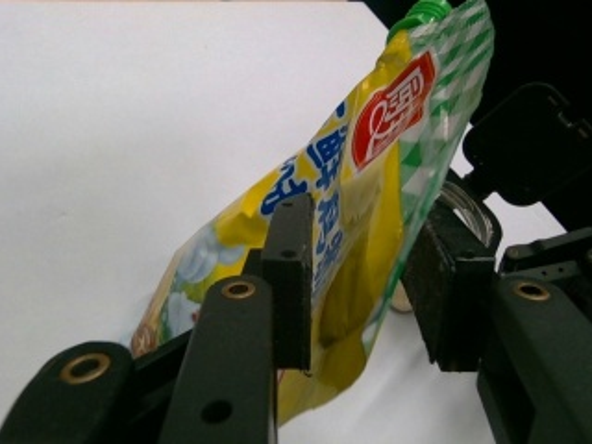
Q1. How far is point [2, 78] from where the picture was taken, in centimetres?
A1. It's roughly 25 cm from the lens.

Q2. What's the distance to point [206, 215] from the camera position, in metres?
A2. 0.27 m, roughly.

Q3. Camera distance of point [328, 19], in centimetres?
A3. Close to 50 cm.

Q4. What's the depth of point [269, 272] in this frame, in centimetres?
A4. Close to 8 cm.

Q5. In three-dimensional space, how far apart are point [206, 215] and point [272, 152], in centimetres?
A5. Roughly 9 cm in a straight line.

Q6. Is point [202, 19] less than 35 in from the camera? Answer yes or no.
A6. Yes

